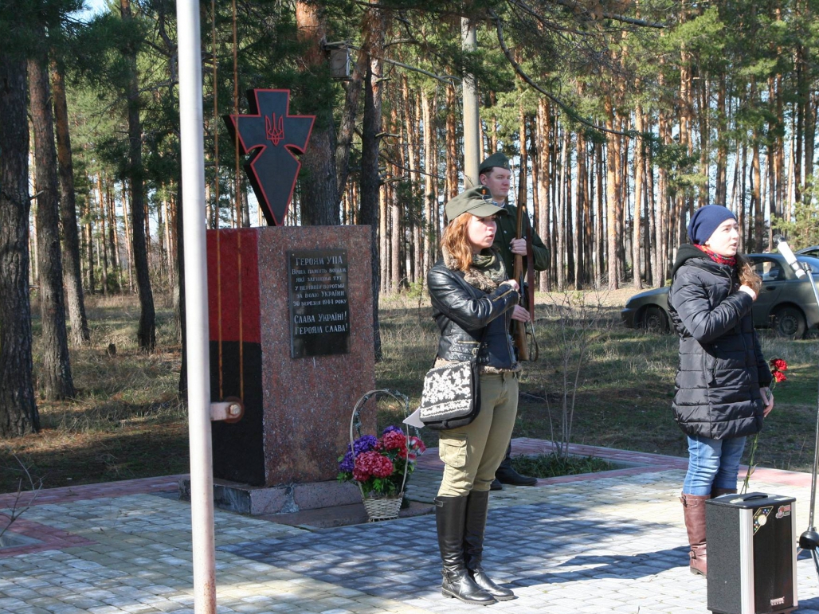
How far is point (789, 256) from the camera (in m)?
4.941
